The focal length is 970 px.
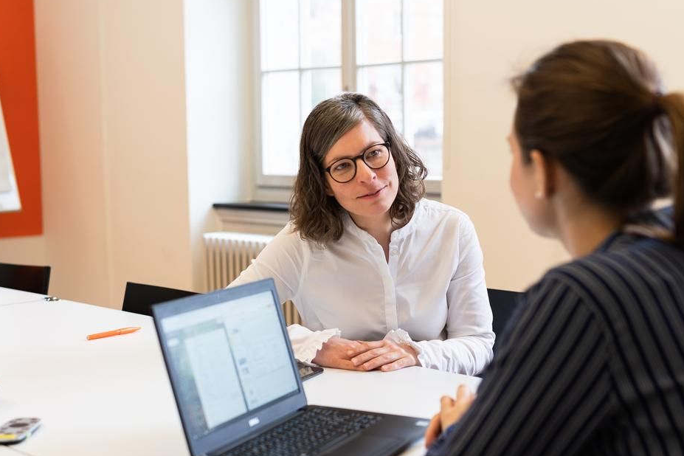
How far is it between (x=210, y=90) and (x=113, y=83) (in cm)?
68

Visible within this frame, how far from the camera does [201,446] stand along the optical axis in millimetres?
1475

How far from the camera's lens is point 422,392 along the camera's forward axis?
6.34 ft

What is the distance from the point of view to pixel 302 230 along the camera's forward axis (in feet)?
8.12

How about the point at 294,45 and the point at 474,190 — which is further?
the point at 294,45

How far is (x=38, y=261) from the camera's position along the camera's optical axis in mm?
5909

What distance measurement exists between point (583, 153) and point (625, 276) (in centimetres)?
16

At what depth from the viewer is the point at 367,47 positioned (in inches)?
180

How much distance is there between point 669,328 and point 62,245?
17.0ft

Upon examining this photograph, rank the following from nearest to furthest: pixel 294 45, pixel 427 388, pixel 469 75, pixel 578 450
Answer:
pixel 578 450
pixel 427 388
pixel 469 75
pixel 294 45

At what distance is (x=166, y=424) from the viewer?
1760 millimetres

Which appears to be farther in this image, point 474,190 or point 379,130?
point 474,190

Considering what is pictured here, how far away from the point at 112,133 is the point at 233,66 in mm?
836

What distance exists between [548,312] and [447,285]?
1389mm

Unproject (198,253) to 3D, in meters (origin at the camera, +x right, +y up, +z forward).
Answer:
(-0.74, -0.13, 4.99)

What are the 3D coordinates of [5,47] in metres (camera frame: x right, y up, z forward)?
(-1.92, 1.03, 5.64)

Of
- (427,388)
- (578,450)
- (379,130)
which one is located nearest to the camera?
(578,450)

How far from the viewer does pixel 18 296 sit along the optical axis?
3.20 metres

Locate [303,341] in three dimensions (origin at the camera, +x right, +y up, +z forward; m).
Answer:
(-0.09, -0.26, 2.23)

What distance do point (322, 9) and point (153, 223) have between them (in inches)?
56.8

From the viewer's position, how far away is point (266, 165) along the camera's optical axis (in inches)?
201

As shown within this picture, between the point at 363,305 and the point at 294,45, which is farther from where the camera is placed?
the point at 294,45

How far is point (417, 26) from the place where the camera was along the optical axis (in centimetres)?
431
